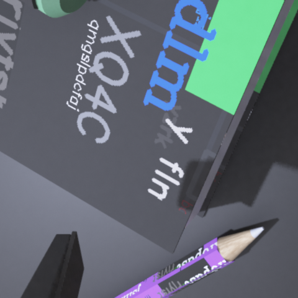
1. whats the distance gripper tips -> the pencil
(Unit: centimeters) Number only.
4.7
